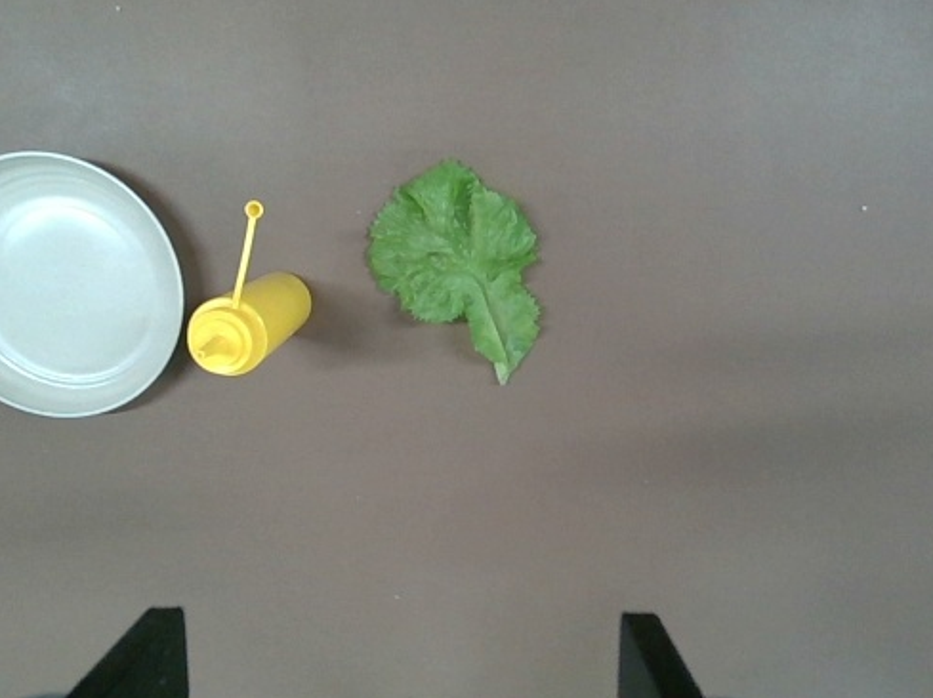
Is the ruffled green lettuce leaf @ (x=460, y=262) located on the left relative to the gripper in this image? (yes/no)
no
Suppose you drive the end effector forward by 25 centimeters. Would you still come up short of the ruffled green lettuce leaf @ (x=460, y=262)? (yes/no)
yes
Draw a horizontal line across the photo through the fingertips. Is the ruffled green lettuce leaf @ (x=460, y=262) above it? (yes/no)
yes
